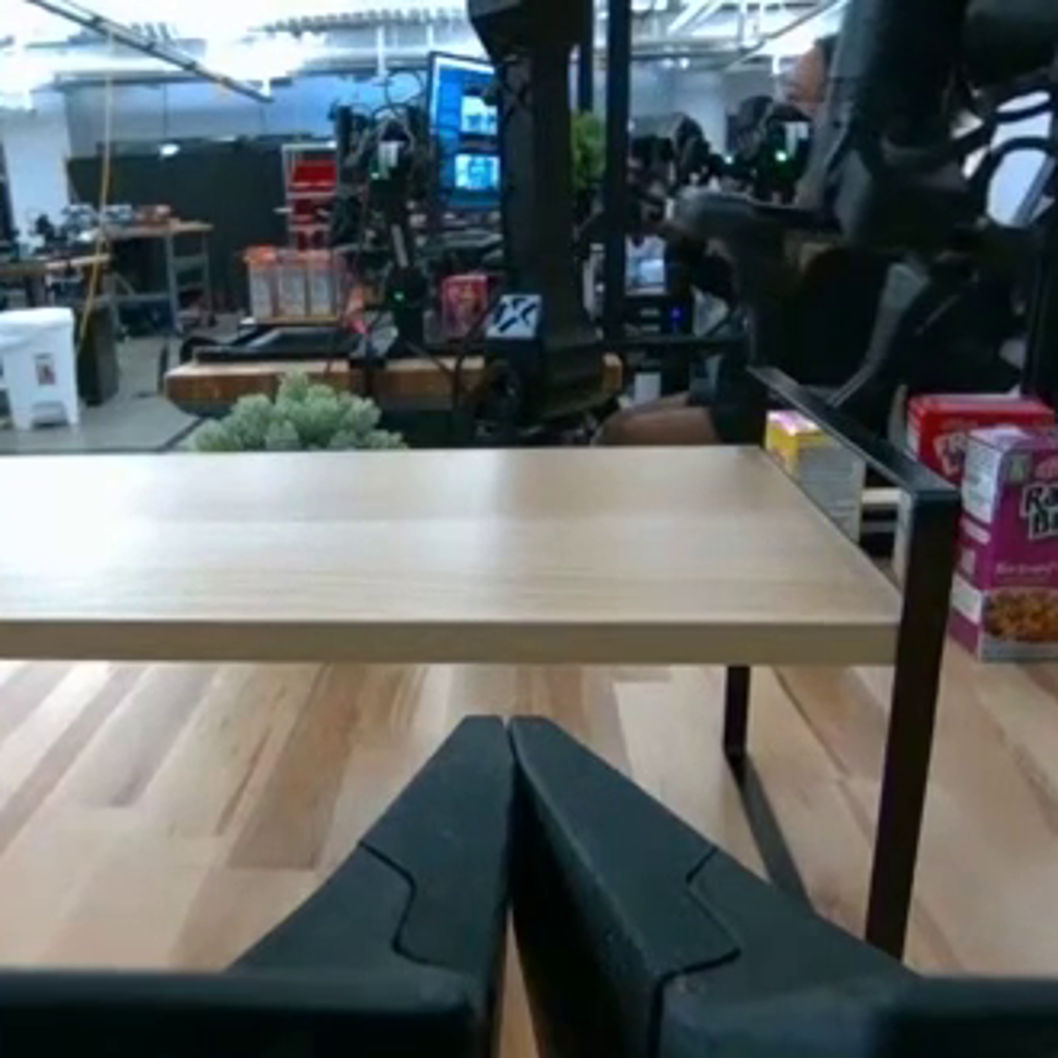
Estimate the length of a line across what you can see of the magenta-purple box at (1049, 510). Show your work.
Actual size ≈ 12.6 cm
Opposite edges: (1036, 657), (1057, 430)
Size in pixels = sqrt((1057 - 1036)^2 + (657 - 430)^2) = 228 px
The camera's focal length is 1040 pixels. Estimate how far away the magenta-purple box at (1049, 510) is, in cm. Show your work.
Depth = focal length * actual size / size in pixels = 1040 * 12.6 / 228 = 57.5 cm
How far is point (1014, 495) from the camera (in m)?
0.547
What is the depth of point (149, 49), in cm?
339.7
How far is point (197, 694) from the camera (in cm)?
58.6
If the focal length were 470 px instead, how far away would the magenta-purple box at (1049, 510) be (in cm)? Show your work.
Depth = focal length * actual size / size in pixels = 470 * 12.6 / 228 = 26.0 cm
